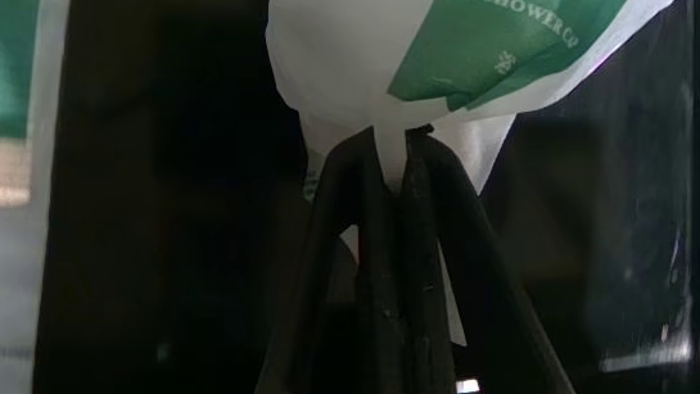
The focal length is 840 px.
The spot at pixel column 637, row 50 closer than 7.2 cm to the lens? True or false?
False.
Camera distance of the spot at pixel column 138, row 381?
17 cm.
hey which is further back, the spot at pixel column 614, row 291 or the spot at pixel column 542, row 7
The spot at pixel column 614, row 291.
How do the spot at pixel column 111, row 114 and the spot at pixel column 384, row 164 compare, which is closer to the camera?
The spot at pixel column 384, row 164.
